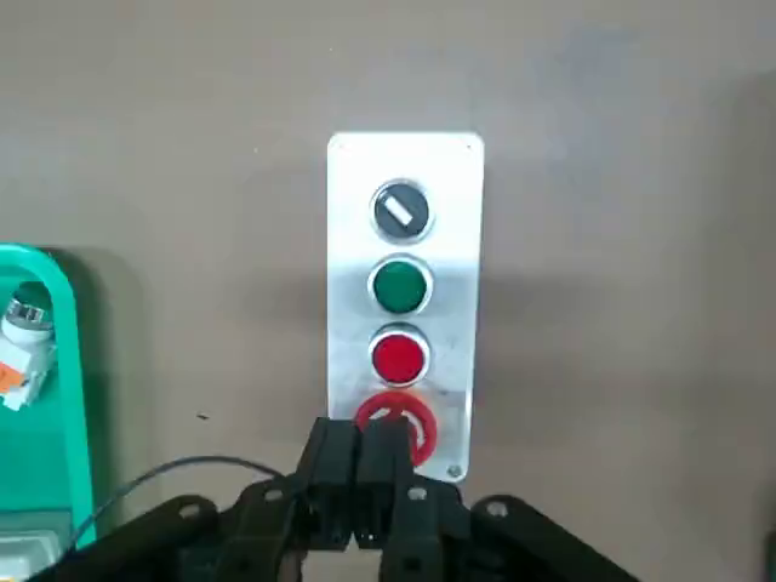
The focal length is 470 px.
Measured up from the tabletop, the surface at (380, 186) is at 77 millimeters.
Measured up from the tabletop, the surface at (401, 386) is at 76 millimeters.
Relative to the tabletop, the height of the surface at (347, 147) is 67 millimeters.
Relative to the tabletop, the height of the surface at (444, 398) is 68 millimeters.
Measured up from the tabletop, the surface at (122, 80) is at 0 millimeters.
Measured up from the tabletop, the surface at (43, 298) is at 18 millimeters.
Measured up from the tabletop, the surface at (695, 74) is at 0 millimeters.
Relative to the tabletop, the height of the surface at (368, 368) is 70 millimeters.
